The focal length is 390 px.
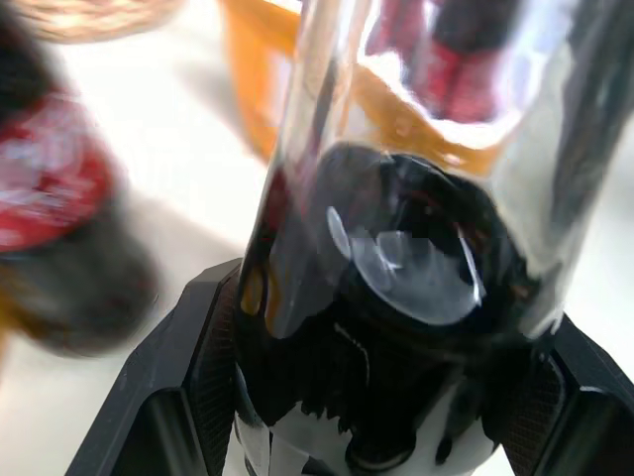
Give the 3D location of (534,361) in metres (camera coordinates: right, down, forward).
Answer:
(0.036, 0.020, 0.064)

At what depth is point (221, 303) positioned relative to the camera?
7.3cm

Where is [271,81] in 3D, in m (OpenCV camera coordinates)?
(-0.021, -0.076, 0.188)

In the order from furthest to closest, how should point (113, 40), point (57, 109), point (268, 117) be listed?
point (113, 40), point (268, 117), point (57, 109)

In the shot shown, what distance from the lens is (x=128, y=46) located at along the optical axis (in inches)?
12.79

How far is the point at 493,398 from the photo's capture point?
0.062 m

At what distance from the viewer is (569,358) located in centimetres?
6.3

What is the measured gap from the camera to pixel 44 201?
10.5 cm

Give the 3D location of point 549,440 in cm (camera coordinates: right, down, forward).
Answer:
(3.8, 3.2, 6.2)

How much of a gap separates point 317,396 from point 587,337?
48 millimetres

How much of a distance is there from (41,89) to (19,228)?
37 millimetres

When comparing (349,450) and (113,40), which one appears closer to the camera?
(349,450)

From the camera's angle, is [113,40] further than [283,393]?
Yes

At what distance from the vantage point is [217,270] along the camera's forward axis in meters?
0.083

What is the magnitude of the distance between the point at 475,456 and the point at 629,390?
0.087 feet

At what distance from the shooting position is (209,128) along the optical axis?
26.6 cm

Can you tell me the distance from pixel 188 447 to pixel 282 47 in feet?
0.496

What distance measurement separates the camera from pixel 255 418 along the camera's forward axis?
6.8 cm

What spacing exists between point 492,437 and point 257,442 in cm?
4.2

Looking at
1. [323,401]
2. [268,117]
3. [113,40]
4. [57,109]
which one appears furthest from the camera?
[113,40]

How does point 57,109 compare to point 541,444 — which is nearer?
point 541,444

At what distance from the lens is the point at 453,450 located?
65 mm

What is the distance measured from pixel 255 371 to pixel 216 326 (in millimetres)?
11
